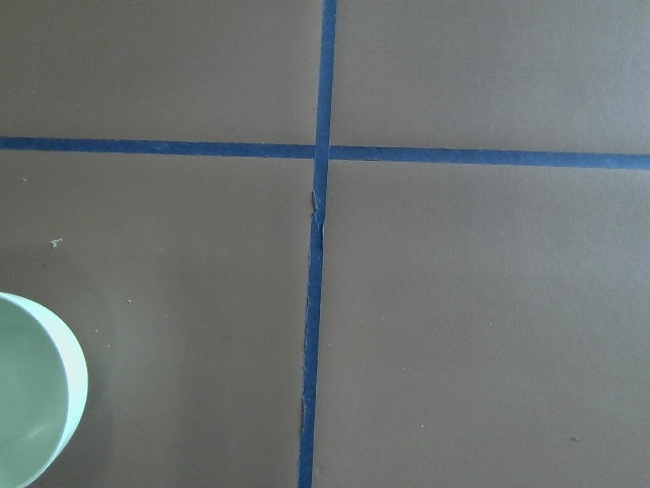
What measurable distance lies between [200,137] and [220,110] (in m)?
0.025

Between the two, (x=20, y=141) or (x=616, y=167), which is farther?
(x=20, y=141)

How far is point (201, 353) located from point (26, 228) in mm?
166

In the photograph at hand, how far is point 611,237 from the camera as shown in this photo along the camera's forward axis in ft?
1.067

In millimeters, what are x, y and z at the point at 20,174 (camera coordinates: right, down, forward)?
(-235, -52, 360)

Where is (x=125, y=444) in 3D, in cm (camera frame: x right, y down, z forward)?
(-15.0, 15.1, 35.0)

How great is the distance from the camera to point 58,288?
1.168 ft

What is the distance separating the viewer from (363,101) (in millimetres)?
340

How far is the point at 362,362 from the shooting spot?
33.7 cm

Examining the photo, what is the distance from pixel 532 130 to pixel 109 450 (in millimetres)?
388

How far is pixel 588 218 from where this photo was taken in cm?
32.7

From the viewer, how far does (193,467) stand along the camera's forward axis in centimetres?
34.5

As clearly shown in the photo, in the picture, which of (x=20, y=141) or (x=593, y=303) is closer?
(x=593, y=303)

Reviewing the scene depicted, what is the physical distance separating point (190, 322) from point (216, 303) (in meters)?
0.025

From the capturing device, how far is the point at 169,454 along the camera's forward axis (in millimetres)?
347

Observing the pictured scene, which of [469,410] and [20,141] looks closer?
[469,410]

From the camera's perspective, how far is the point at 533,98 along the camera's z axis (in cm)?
33.1

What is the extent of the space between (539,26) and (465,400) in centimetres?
26.9

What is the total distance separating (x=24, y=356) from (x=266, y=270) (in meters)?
0.194

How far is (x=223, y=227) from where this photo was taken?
0.347 metres

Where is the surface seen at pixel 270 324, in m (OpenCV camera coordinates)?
(-0.041, 0.060, 0.342)
